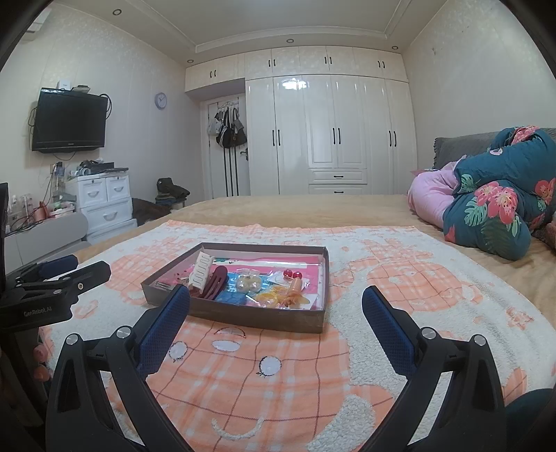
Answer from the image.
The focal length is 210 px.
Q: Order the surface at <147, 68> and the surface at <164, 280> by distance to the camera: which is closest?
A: the surface at <164, 280>
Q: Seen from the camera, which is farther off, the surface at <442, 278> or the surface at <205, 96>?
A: the surface at <205, 96>
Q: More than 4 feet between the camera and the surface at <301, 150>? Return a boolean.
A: true
